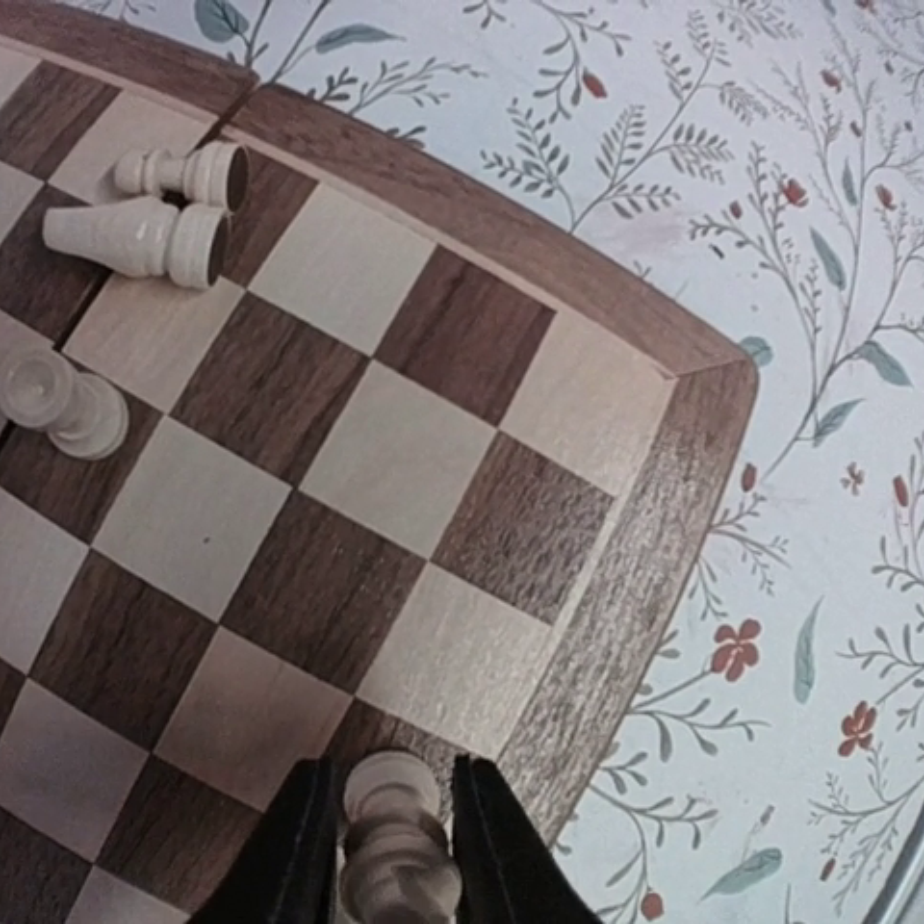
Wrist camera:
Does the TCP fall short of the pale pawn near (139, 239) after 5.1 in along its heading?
no
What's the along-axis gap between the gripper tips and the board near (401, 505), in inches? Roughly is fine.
2
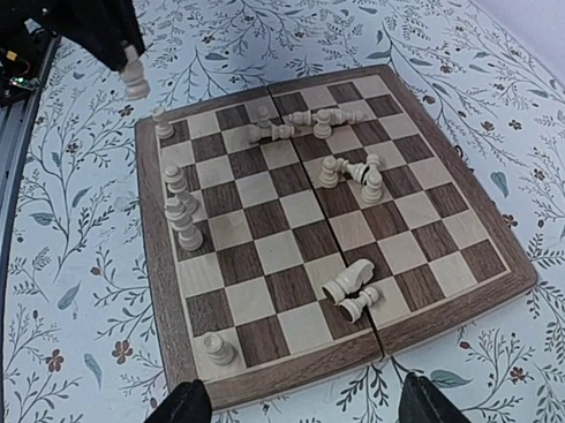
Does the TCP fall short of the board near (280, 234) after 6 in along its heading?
yes
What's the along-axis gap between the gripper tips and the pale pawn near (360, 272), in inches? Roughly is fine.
6
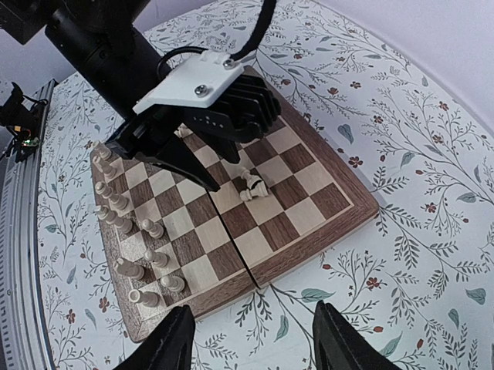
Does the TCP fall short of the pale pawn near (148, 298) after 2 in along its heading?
yes
